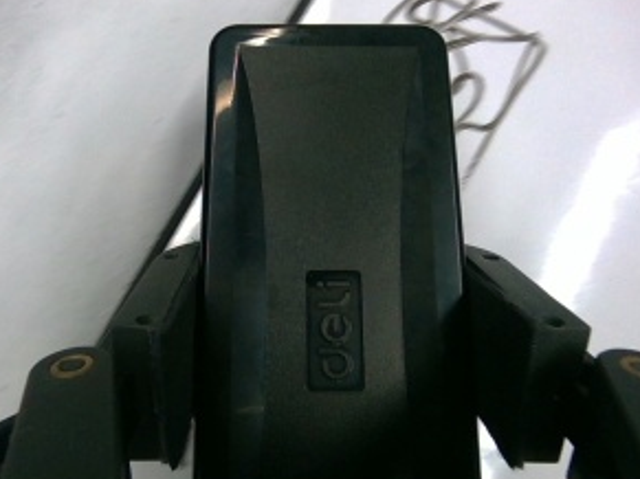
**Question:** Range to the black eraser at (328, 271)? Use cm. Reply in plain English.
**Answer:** That's 7.8cm.

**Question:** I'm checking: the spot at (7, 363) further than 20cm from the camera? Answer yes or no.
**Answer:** no

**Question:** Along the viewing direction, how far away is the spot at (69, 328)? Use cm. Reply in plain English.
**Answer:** Looks like 11.9cm.

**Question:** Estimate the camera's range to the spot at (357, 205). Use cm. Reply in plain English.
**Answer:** Around 8.1cm.

